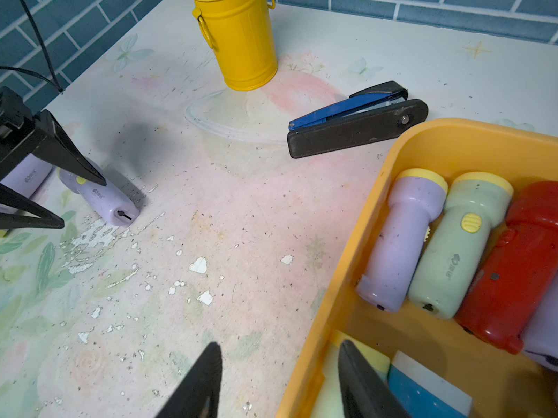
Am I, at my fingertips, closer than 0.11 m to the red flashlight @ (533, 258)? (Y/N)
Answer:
N.
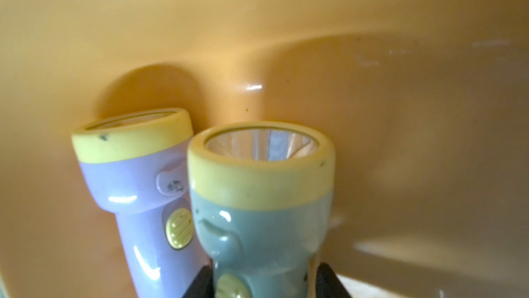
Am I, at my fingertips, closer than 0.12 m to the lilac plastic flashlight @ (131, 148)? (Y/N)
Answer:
Y.
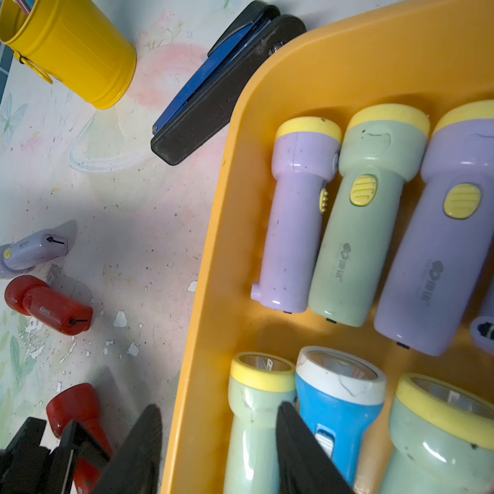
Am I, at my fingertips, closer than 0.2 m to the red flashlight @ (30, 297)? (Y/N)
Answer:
N.
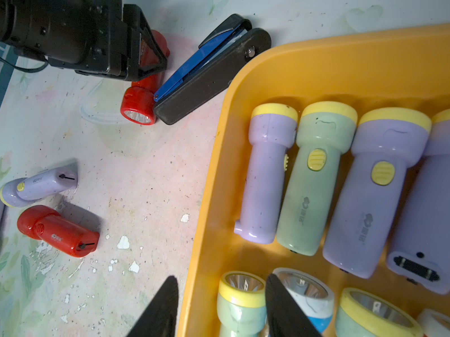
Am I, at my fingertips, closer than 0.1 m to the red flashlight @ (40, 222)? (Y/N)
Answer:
N.
